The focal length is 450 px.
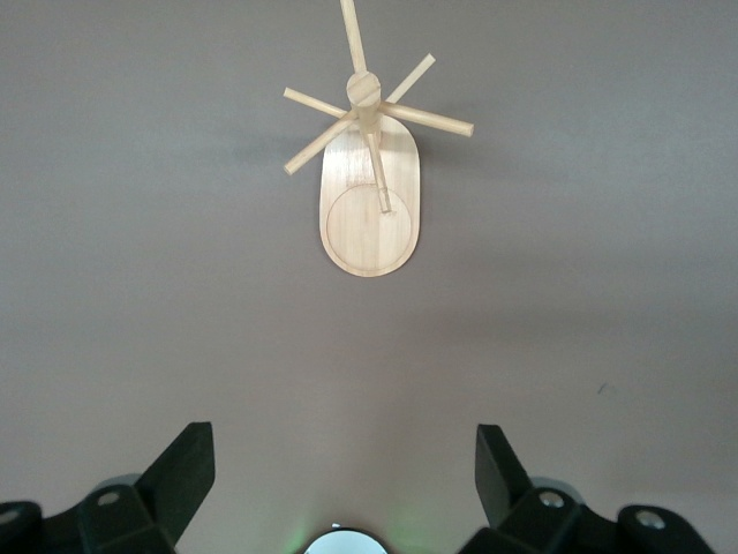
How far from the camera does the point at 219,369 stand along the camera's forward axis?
67.0 cm

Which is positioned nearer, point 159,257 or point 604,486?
point 159,257

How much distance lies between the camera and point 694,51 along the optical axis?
577 millimetres

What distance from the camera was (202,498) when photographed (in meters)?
0.14

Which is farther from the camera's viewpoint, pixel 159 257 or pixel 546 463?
pixel 546 463

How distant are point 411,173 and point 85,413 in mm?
614

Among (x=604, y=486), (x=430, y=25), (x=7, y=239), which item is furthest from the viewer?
(x=604, y=486)

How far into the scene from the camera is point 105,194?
623mm

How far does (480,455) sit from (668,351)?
25.51 inches

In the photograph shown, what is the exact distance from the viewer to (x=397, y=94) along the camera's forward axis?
0.45 m

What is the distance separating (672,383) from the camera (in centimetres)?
66.3

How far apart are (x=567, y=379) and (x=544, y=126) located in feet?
1.20

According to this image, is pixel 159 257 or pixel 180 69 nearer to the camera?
pixel 180 69

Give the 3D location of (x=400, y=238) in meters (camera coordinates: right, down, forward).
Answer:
(0.039, -0.060, 0.619)

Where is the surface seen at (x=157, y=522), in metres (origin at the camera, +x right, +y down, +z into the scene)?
(-0.055, 0.062, 0.114)

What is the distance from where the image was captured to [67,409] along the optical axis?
0.69 metres

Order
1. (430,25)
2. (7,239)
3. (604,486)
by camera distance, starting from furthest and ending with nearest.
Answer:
(604,486)
(7,239)
(430,25)

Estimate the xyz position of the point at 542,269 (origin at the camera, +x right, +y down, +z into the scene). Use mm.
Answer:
(242, -18, 634)

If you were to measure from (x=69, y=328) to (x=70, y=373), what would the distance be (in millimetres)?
72

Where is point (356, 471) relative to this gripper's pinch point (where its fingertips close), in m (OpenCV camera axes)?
(-0.014, 0.234, 0.534)

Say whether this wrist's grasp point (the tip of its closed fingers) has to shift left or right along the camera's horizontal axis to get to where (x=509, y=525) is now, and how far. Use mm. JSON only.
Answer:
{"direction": "right", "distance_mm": 39}

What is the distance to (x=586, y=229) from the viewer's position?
0.62m

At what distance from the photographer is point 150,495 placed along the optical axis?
11.3 cm

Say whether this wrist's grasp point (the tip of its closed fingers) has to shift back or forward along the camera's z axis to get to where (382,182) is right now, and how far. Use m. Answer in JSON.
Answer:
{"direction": "forward", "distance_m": 0.356}

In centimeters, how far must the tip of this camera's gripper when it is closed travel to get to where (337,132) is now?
28.0

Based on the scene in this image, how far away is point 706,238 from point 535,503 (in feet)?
2.24

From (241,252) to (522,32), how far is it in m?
0.48
